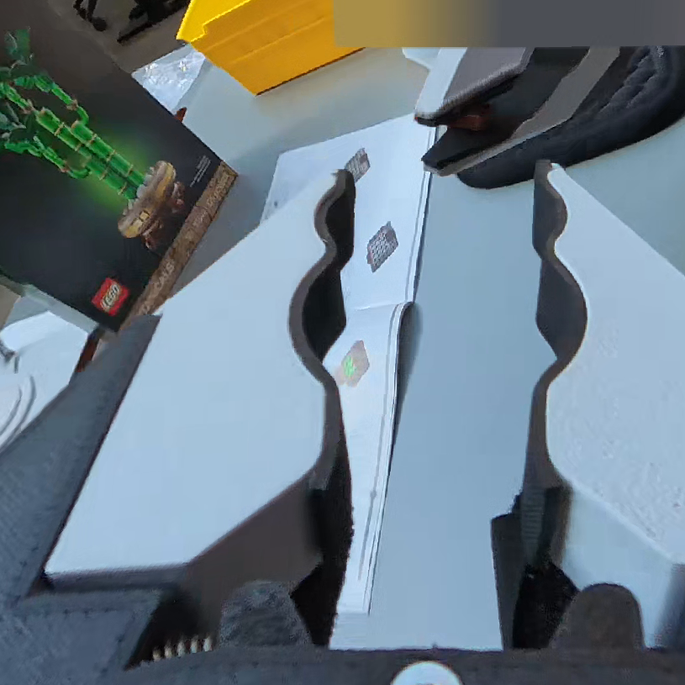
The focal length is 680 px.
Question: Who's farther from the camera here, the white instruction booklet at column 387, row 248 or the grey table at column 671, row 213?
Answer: white instruction booklet

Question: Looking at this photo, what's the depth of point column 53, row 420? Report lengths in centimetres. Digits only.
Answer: 8.7

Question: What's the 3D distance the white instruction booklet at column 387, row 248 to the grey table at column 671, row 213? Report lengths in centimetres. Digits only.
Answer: 20.8

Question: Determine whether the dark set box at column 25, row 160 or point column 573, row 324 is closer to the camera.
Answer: point column 573, row 324

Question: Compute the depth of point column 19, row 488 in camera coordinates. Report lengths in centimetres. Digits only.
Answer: 8.0

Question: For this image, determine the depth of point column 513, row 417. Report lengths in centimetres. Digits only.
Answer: 38.5

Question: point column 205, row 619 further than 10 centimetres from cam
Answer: no

